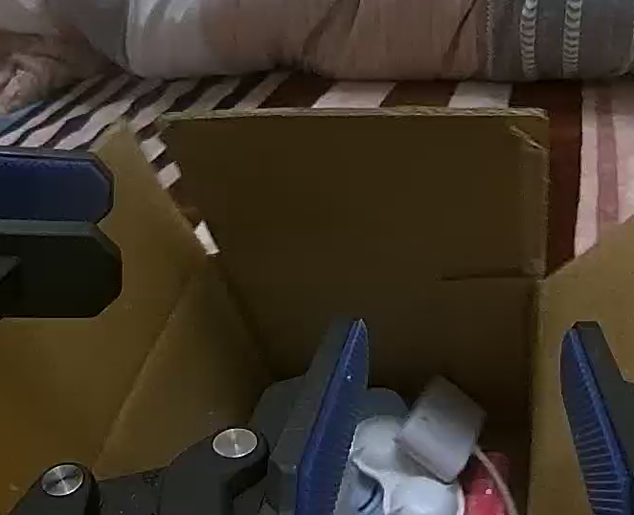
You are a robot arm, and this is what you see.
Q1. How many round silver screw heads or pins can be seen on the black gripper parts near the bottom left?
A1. Two

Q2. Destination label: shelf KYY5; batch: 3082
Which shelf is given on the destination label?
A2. Shelf KYY5

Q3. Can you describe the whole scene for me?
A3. An open cardboard box sits on a striped cloth, with a few items at the bottom, including something white with a cord and something red. Black gripper parts with blue ridged pads reach in from the edges. Behind the box is some bunched or rolled fabric in beige and grey.

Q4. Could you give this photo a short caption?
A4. Gripper reaching into a cardboard box

Q5. The cardboard box @ column 361, row 205 to the spot at column 349, row 235, how far (inches)? Tell me briefly.
A5. Roughly 0.7 inches.

